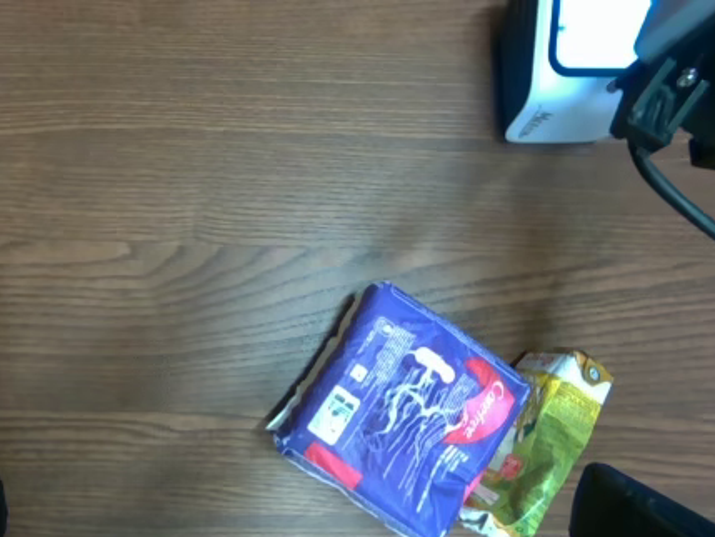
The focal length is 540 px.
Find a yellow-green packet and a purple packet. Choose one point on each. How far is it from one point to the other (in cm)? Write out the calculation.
Yellow-green packet: at (504, 509), depth ~ 34.1 cm
Purple packet: at (389, 426), depth ~ 33.6 cm
Gap across the image ~ 9.2 cm
Depth gap = 34.1 - 33.6 = 0.5 cm
Straight-line distance = sqrt(gap across the image**2 + depth gap**2) = sqrt(9.2**2 + 0.5**2) = 9.2 cm
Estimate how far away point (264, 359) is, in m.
0.398
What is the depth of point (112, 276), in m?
0.398
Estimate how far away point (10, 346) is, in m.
0.388
